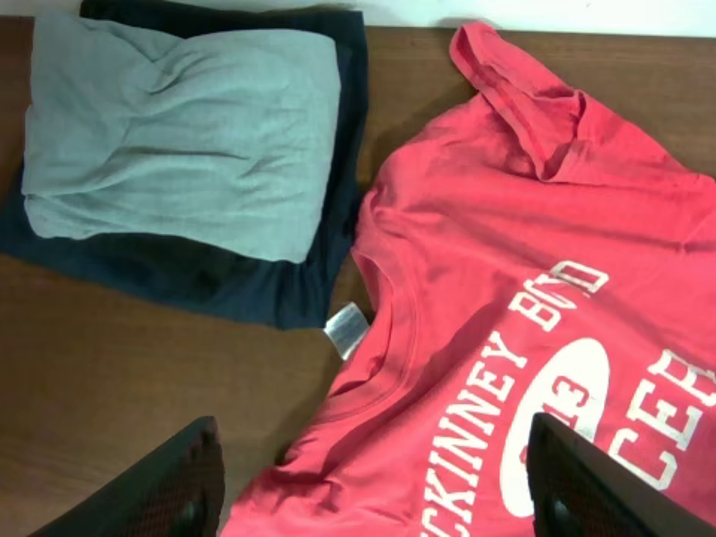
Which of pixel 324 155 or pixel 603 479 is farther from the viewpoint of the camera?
pixel 324 155

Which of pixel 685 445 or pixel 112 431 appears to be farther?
pixel 112 431

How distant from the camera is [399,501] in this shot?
1.227ft

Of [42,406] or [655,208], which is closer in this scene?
[655,208]

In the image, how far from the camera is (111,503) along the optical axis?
0.064m

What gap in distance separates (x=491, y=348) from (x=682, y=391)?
0.152 m

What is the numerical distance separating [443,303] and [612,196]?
6.49 inches

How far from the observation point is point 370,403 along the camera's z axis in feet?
1.241

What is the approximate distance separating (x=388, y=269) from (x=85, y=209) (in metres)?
0.221

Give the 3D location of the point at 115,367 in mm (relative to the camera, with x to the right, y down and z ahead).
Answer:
(-203, 83, 414)

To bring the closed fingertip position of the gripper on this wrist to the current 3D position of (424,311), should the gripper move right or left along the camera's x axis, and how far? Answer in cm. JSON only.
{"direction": "right", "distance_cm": 5.0}

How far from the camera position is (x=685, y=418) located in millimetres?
361

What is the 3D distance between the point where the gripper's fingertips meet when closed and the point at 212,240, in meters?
0.271

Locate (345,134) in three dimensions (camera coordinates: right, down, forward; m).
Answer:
(-0.010, -0.109, 0.395)

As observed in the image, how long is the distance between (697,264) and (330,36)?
347 millimetres

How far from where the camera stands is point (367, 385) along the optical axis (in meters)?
0.380

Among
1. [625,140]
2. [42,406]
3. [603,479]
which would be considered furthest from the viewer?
[42,406]

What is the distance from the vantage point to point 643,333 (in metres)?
0.373

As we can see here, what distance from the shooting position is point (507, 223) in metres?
0.392

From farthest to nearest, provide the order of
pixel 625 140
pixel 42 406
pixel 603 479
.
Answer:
pixel 42 406, pixel 625 140, pixel 603 479

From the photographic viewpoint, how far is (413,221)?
388 mm

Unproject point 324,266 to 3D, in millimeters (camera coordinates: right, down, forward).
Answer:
(-26, -2, 383)

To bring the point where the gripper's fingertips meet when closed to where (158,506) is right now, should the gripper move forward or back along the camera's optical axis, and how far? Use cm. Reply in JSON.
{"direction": "back", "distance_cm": 2.5}

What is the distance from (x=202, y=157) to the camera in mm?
331

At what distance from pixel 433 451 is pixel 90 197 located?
31.3 centimetres

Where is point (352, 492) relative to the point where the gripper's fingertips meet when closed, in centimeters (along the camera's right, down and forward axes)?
(-0.7, 14.0, 28.0)

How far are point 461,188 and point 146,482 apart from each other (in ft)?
1.181
